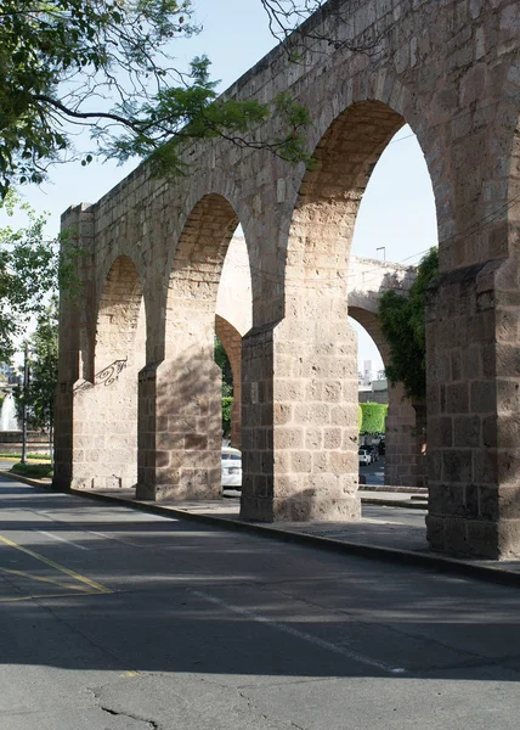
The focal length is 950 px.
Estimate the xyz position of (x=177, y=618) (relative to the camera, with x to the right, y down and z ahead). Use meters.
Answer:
(-0.58, 1.79, 6.72)

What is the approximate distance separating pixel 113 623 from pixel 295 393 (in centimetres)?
718

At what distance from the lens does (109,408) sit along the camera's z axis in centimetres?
2430

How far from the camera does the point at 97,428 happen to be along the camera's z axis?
947 inches

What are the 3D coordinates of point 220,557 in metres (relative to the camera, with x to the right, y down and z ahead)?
(-0.43, 2.08, 10.27)

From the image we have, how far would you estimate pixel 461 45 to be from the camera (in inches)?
399

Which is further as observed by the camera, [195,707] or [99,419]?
[99,419]

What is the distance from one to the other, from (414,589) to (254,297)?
7.24 meters

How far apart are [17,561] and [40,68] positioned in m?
5.24

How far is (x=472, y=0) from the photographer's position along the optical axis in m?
9.98

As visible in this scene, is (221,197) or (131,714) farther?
(221,197)

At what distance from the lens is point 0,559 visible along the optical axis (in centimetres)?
1010

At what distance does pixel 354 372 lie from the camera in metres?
13.7

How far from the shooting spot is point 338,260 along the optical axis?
13.7 metres

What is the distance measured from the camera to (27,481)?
92.7ft

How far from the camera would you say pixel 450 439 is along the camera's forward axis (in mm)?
9750

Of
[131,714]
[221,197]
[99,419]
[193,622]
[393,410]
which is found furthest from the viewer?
[393,410]

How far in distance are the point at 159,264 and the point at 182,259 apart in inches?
39.9

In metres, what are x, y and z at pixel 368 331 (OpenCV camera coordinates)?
(3.50, -1.08, 30.61)

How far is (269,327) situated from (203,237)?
16.3 ft

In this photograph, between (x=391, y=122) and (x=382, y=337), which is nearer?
(x=391, y=122)

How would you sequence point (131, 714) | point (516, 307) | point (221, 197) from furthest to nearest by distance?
point (221, 197)
point (516, 307)
point (131, 714)

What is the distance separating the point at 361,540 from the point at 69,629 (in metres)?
5.18
